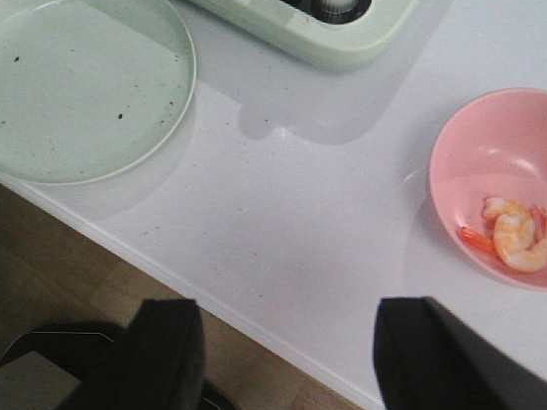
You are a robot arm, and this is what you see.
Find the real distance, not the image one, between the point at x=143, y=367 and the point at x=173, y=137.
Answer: They're about 0.304 meters apart.
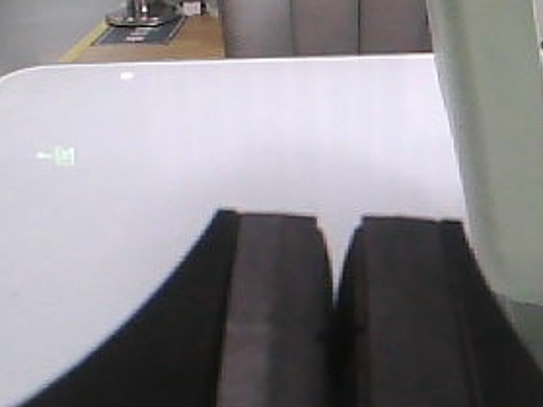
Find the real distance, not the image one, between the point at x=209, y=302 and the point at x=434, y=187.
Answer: They're about 0.559 meters apart.
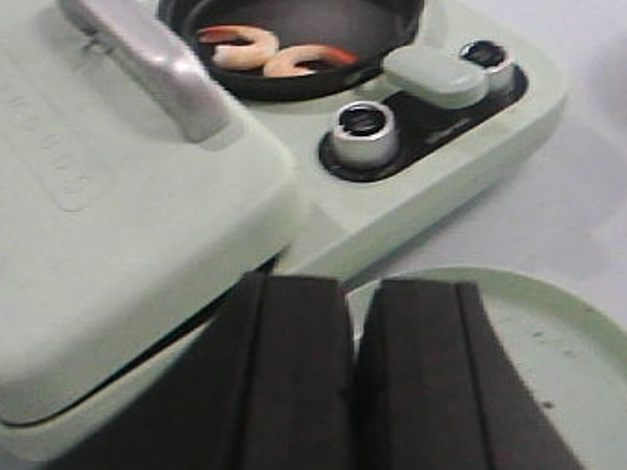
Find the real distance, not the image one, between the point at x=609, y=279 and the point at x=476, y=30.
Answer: They're about 0.169 meters apart.
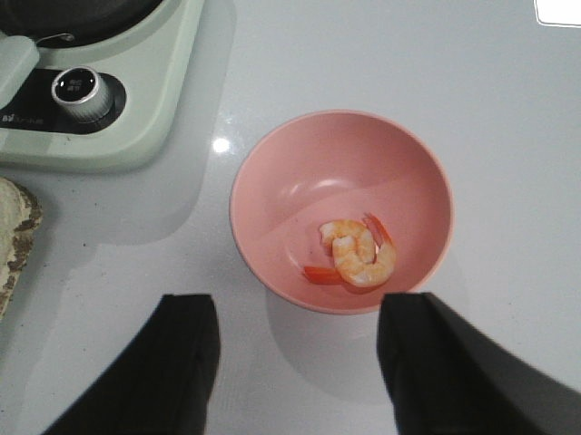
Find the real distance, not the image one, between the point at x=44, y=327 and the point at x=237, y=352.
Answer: They're about 0.135 meters apart.
